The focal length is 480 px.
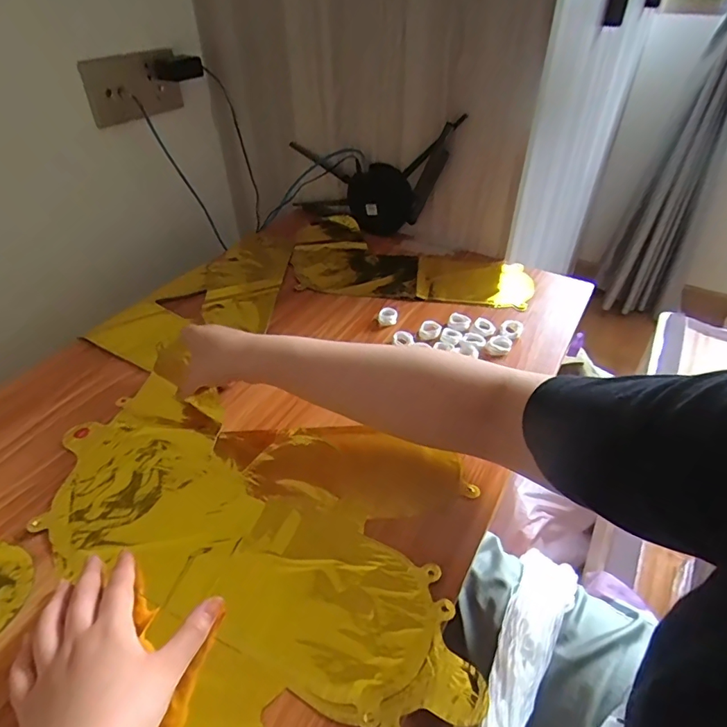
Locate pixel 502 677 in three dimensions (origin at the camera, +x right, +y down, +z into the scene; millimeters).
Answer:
(145, 328, 498)

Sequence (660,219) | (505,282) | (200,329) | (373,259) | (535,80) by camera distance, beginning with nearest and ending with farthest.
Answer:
(200,329) < (535,80) < (505,282) < (373,259) < (660,219)

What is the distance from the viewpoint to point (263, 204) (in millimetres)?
963

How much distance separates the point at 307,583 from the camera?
38.6 centimetres

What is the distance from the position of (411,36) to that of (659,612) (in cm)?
88.5

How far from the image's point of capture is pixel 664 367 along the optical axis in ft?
3.91

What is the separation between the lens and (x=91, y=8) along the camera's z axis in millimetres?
728

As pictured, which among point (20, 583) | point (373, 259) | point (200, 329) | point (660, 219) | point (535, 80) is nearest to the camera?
point (20, 583)

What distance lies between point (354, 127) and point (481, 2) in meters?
0.25

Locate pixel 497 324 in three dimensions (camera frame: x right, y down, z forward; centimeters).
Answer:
(18.4, -5.4, 65.2)

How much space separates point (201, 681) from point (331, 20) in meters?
0.81

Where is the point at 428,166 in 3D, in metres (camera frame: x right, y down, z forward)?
(0.103, -0.313, 0.757)

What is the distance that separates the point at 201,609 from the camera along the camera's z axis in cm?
36.0

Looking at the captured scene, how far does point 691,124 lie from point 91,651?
1.64m

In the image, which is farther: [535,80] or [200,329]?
[535,80]

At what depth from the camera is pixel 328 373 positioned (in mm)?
418

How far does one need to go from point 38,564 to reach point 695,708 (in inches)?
19.25

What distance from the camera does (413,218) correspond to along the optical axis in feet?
2.65

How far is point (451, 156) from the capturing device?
733mm

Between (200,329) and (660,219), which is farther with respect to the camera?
(660,219)

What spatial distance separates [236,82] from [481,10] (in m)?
0.43

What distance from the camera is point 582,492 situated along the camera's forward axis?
34.0 centimetres

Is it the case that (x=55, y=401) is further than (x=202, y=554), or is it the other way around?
(x=55, y=401)
